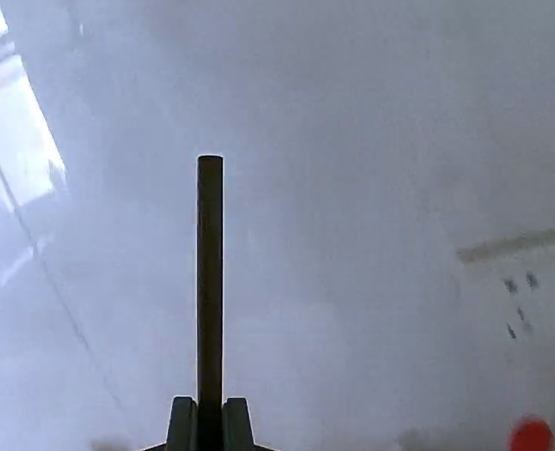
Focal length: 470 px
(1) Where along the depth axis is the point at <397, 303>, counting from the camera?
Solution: roughly 307 millimeters
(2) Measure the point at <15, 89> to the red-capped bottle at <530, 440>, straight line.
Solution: roughly 435 millimeters
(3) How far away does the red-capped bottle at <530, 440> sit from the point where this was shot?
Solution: roughly 281 millimeters
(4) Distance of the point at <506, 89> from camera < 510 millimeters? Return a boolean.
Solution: true
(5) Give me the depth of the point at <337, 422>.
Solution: roughly 346 millimeters
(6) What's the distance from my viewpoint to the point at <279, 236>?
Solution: roughly 294 millimeters
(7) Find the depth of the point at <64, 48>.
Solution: roughly 253 millimeters
